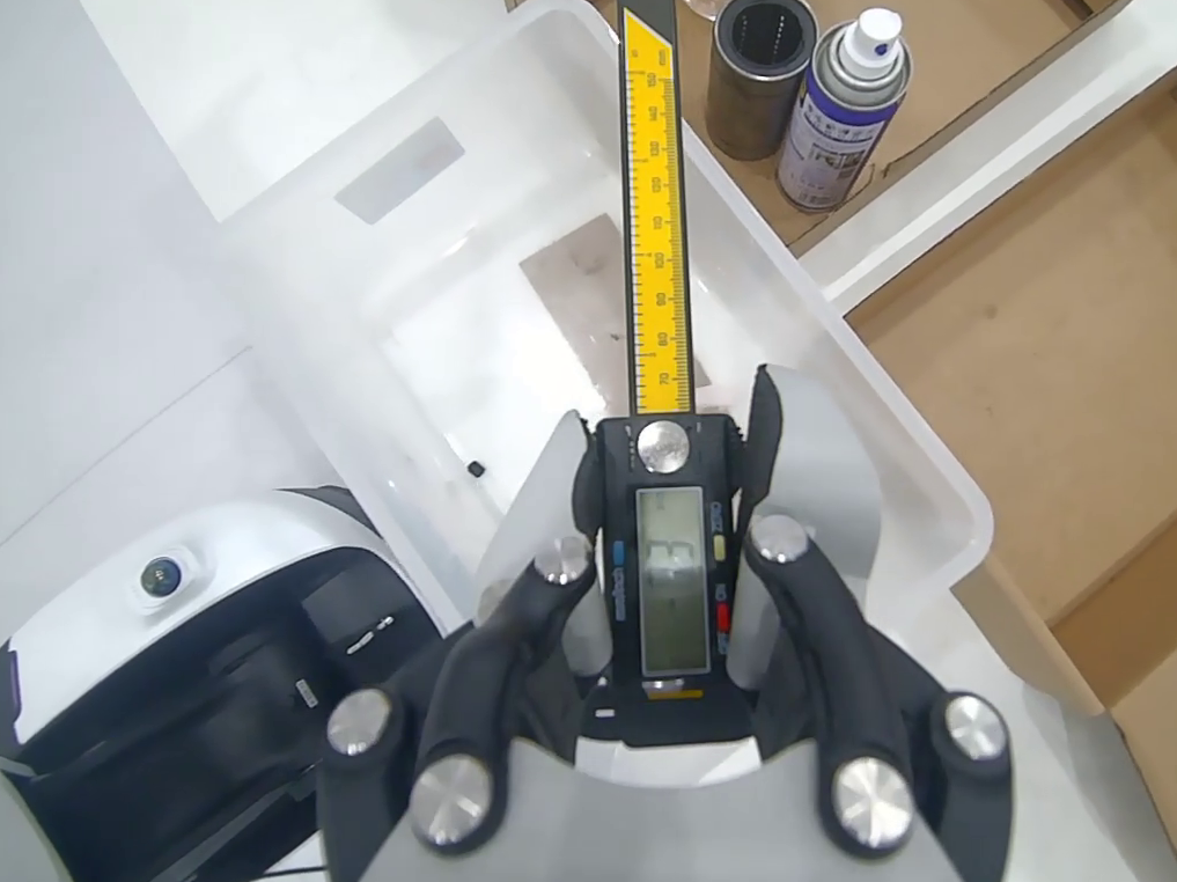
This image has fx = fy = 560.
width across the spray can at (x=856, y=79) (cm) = 4.0
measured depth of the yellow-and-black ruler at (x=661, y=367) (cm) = 12.7
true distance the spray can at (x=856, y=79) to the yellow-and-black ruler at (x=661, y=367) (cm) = 17.8
